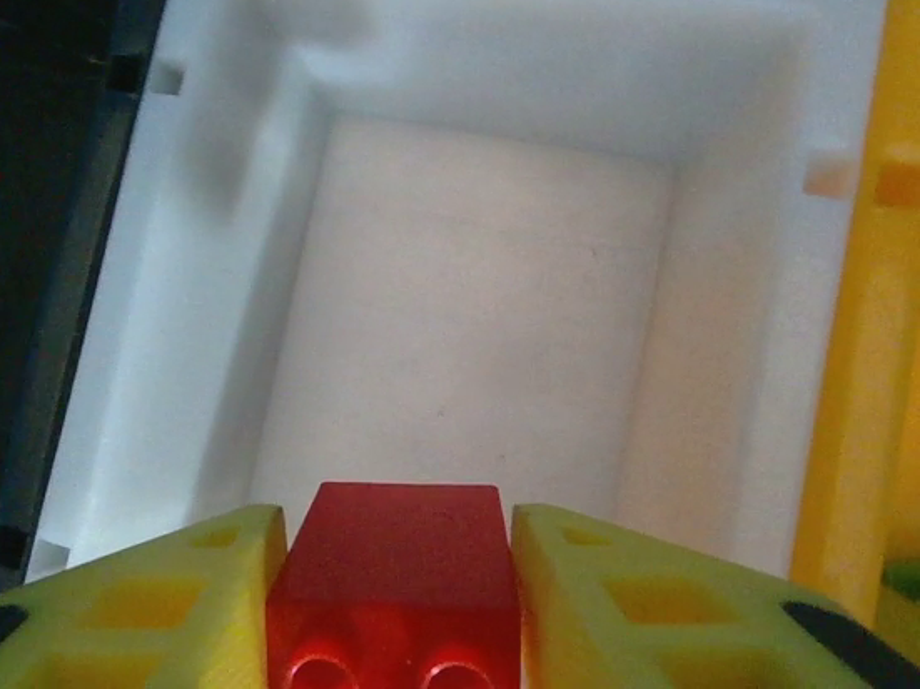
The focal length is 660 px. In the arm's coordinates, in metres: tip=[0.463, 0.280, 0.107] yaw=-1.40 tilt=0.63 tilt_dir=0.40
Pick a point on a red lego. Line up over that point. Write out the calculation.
Red lego: pixel (394, 596)
Where the gripper would land: (397, 537)
Gap right in the image ~ 0.003 m
Gap up in the image ~ -0.002 m
Image right, in the arm's axes = (cos(yaw), sin(yaw)) = (cos(-1.40), sin(-1.40)) = (0.170, -0.985)
Image up, in the arm's axes = (-sin(yaw), cos(yaw)) = (0.985, 0.170)
Move = gap right * image right + gap up * image up = 0.003 * (0.170, -0.985) + (-0.002) * (0.985, 0.170) = (-0.001, -0.003) m
Goal = tip + move = (0.463, 0.280) + (-0.001, -0.003) = (0.462, 0.277) m
Length of the move = sqrt((-0.001)**2 + (-0.003)**2) = 0.003 m
Lined up before moving (within 0.02 m)? 0.003 < 0.02, so yes
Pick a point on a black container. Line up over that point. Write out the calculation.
Black container: pixel (5, 9)
Where the gripper would land: (397, 537)
Gap right in the image ~ -0.108 m
Gap up in the image ~ 0.119 m
Image right, in the arm's axes = (cos(yaw), sin(yaw)) = (cos(-1.40), sin(-1.40)) = (0.170, -0.985)
Image up, in the arm's axes = (-sin(yaw), cos(yaw)) = (0.985, 0.170)
Move = gap right * image right + gap up * image up = -0.108 * (0.170, -0.985) + 0.119 * (0.985, 0.170) = (0.099, 0.127) m
Goal = tip + move = (0.463, 0.280) + (0.099, 0.127) = (0.562, 0.407) m
Length of the move = sqrt(0.099**2 + 0.127**2) = 0.161 m
Lined up before moving (within 0.02 m)? 0.161 >= 0.02, so no
